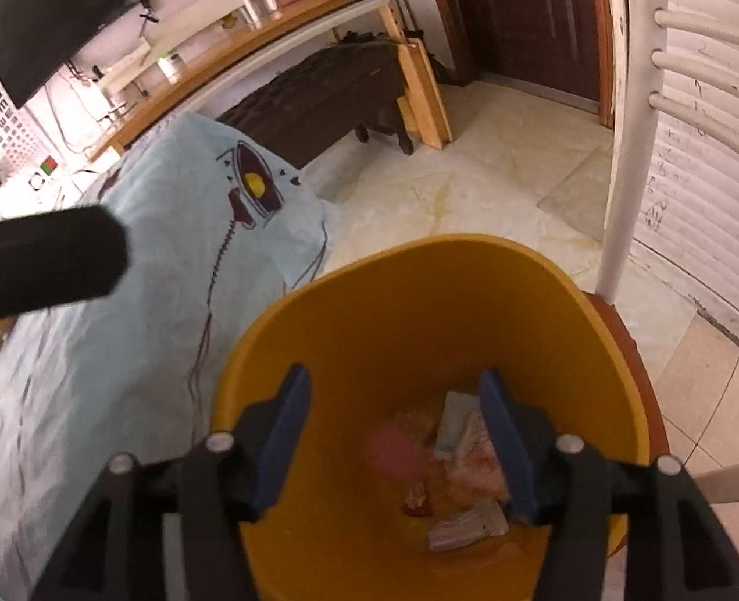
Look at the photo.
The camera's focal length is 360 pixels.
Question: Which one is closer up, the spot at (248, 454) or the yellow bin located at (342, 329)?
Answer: spot at (248, 454)

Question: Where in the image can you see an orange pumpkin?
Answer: Not in frame.

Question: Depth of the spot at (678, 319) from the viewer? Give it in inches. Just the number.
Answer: 25.7

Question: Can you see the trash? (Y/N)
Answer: Y.

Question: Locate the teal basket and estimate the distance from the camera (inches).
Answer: Can't see any teal basket.

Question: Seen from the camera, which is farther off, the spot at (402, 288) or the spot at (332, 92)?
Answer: spot at (332, 92)

